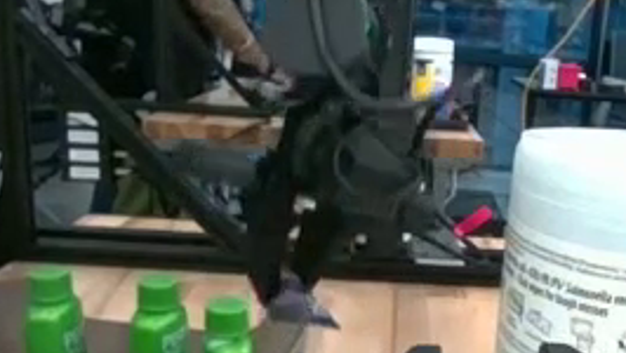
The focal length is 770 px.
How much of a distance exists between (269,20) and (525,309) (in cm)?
25.2

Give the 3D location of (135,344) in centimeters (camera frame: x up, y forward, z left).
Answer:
(-9.4, 43.8, 9.7)

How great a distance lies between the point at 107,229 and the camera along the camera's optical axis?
846 mm

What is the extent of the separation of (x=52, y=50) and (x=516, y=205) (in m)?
0.583

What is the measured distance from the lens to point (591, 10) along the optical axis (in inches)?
171.01

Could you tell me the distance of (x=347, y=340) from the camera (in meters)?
0.622

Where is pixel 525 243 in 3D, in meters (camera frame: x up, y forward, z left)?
(-0.024, 0.268, -0.077)

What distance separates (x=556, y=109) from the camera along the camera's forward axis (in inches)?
169.68

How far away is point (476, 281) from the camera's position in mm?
755

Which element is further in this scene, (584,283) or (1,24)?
(1,24)

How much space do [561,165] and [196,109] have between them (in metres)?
1.721

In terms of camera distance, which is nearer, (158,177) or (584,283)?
(584,283)

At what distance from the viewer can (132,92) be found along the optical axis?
2.052m

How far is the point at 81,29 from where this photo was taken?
202.1cm

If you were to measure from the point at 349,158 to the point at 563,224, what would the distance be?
0.788ft

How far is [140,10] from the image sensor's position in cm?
202.8

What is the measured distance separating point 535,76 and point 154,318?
160.03 inches

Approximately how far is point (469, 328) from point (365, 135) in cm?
25.2

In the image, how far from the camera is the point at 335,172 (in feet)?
1.599

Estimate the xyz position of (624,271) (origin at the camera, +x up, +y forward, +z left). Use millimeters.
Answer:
(-30, 235, -101)
